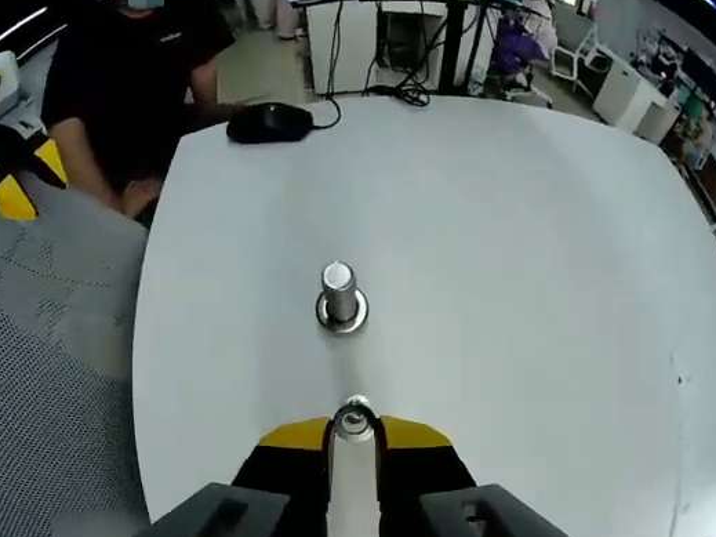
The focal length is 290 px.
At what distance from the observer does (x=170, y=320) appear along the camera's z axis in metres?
0.21

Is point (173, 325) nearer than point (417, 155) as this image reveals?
Yes

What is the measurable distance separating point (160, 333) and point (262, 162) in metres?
0.21

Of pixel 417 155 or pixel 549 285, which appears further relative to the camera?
pixel 417 155

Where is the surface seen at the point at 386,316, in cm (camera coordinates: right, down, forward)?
(2.2, 3.6, 21.8)

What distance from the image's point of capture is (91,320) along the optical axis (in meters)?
0.19

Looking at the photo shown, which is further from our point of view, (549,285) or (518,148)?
(518,148)

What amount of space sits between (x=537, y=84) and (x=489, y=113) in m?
2.82

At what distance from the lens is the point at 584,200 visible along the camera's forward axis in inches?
11.25

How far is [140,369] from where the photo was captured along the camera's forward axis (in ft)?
0.63

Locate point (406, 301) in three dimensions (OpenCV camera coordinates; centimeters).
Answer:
(3.8, 2.5, 22.3)

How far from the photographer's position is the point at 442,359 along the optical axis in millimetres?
202

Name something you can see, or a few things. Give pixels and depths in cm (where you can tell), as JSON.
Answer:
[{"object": "small metal washer", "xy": [355, 402]}, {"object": "thick stud", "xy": [342, 297], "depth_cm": 16.6}]

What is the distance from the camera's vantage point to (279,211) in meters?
0.27

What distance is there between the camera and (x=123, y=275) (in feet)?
0.77

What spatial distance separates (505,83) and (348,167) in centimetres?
225.2

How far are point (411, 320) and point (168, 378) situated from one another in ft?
0.67

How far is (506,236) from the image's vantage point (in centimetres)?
25.4
